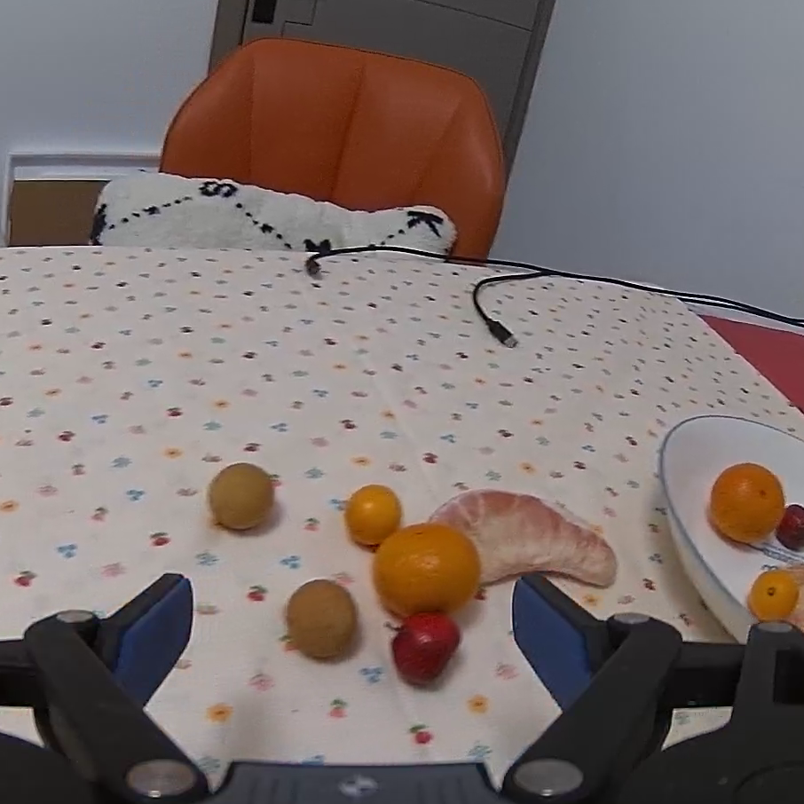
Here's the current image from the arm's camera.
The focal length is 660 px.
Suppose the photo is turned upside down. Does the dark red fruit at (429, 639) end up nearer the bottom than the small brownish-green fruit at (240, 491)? no
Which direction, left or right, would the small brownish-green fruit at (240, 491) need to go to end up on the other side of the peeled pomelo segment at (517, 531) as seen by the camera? right
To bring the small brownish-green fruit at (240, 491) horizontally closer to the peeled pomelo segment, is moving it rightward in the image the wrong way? no
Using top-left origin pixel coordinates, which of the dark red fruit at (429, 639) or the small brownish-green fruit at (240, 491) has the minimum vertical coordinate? the small brownish-green fruit
